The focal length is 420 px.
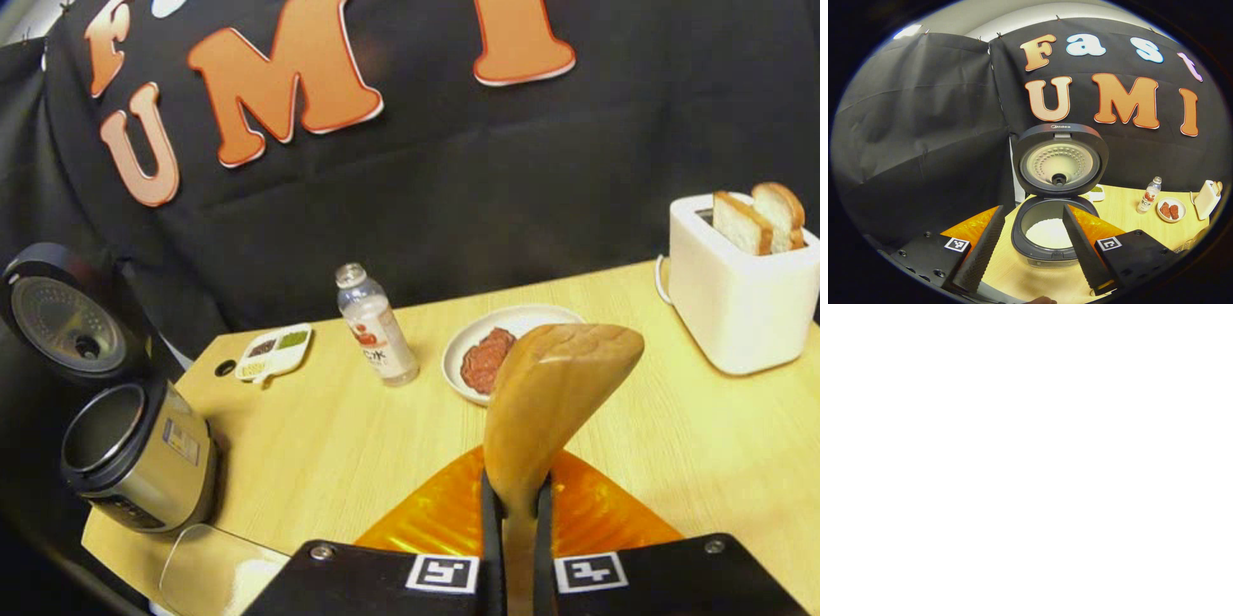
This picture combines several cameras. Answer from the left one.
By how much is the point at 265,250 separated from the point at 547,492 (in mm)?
823

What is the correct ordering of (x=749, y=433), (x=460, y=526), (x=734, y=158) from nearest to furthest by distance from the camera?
(x=460, y=526), (x=749, y=433), (x=734, y=158)

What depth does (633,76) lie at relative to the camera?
45.0cm

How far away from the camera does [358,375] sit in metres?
0.628

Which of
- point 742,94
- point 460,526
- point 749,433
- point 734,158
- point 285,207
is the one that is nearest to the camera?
point 460,526

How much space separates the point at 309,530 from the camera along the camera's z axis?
378 millimetres

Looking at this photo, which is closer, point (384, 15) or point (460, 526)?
point (460, 526)

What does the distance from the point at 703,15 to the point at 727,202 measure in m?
0.401

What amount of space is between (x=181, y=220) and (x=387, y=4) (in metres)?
0.681

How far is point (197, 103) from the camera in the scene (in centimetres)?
64.0

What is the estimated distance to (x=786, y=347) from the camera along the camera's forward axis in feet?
0.932

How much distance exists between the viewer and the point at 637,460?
314 millimetres

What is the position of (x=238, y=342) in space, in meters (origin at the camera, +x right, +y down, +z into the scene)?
(-0.411, 0.101, 0.907)

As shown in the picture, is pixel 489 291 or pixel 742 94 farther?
pixel 489 291

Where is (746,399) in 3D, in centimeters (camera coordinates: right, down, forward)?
(33.1, 12.1, 30.2)

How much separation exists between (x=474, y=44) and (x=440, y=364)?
20.84 inches

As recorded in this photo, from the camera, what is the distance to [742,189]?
496 millimetres

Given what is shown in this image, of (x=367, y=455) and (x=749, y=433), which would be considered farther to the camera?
(x=367, y=455)

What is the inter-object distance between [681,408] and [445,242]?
0.498 metres

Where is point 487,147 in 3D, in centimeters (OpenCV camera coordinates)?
(11.4, -28.4, 58.7)

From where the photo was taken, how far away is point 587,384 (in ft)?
0.281

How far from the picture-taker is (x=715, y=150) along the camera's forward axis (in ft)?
1.559

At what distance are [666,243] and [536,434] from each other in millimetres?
673
